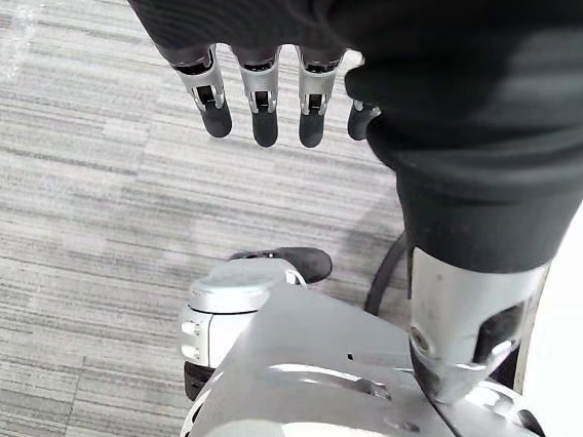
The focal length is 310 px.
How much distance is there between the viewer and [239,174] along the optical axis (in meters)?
0.59

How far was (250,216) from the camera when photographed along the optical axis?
0.58m

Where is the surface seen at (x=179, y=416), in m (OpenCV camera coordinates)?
(-0.188, 0.332, 0.527)

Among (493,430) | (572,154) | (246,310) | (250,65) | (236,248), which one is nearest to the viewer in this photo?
(572,154)

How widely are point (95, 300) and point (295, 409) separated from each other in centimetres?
57.7

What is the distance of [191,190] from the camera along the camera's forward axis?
1.921 ft

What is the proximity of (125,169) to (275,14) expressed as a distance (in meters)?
0.60

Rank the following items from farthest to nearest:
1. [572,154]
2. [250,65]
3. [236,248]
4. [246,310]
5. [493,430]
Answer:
[236,248]
[246,310]
[250,65]
[493,430]
[572,154]

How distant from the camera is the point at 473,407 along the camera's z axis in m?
0.11

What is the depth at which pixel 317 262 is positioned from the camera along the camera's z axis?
0.55 meters

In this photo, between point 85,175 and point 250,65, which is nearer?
point 250,65

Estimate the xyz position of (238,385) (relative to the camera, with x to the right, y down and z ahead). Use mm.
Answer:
(-19, 62, 116)

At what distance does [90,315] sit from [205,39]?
605mm

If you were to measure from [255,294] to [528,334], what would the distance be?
241 mm

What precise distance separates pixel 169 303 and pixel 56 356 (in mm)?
204

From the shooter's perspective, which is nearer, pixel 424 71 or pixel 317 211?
pixel 424 71

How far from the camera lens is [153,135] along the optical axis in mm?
602

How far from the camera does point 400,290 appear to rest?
56.2cm

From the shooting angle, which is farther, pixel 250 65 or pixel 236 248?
pixel 236 248

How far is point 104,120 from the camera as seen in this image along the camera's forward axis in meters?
0.60

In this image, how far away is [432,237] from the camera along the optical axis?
0.07 metres

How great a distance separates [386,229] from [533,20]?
22.06 inches

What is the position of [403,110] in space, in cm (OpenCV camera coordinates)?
(2.0, -1.9, 5.4)
